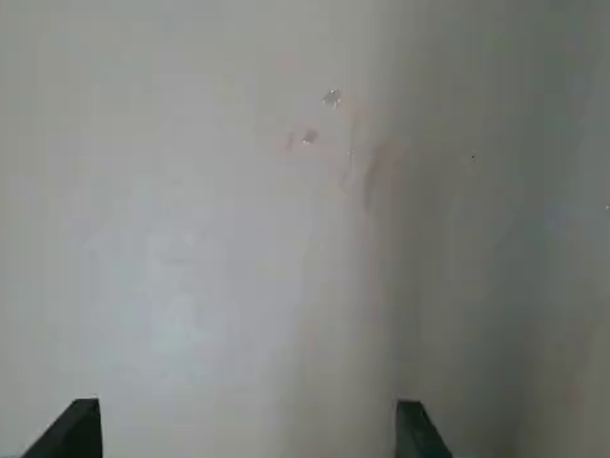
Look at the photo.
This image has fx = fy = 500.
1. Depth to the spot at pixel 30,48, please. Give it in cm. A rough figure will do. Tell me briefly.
57 centimeters from the camera.
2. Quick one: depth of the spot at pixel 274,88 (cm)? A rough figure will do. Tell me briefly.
The camera is 58 centimeters from the spot at pixel 274,88.
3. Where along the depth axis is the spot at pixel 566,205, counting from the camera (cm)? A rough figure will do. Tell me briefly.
Approximately 61 centimeters.
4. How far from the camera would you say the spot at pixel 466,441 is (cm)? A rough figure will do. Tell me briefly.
Depth: 64 centimeters.
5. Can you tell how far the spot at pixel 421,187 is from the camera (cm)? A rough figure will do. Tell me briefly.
Estimated at 60 centimeters.
